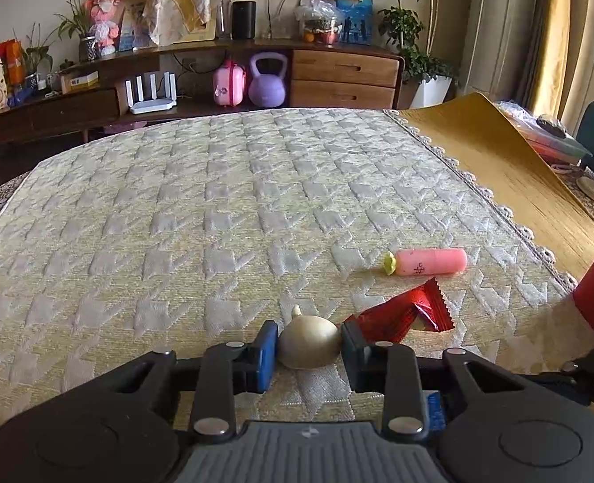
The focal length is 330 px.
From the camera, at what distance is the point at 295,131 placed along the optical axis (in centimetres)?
40.1

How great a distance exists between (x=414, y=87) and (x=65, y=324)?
65.00 inches

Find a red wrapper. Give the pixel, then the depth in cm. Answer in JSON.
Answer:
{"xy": [401, 315], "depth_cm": 16.2}

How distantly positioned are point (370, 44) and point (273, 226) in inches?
67.49

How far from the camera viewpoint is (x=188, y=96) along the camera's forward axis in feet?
5.25

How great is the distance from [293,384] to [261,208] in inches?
5.97

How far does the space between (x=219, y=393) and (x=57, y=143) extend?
6.630 ft

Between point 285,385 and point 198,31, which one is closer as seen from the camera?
point 285,385

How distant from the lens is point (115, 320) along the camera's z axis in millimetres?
173

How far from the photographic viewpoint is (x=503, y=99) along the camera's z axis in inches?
53.07

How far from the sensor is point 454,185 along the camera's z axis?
12.71 inches

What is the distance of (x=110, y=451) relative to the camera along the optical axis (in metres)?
0.04

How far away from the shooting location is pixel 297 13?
1346mm

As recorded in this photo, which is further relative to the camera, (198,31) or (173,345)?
(198,31)

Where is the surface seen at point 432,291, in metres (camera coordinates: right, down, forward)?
(0.076, 0.028, 0.174)

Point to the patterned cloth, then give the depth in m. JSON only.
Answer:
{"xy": [223, 201], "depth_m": 0.273}

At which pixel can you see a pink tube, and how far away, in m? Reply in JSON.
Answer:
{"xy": [429, 261], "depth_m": 0.207}

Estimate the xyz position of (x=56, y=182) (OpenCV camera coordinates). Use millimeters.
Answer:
(-268, -67, 295)

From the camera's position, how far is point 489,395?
60mm

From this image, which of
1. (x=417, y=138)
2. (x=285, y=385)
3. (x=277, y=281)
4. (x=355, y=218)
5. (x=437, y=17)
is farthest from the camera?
(x=437, y=17)
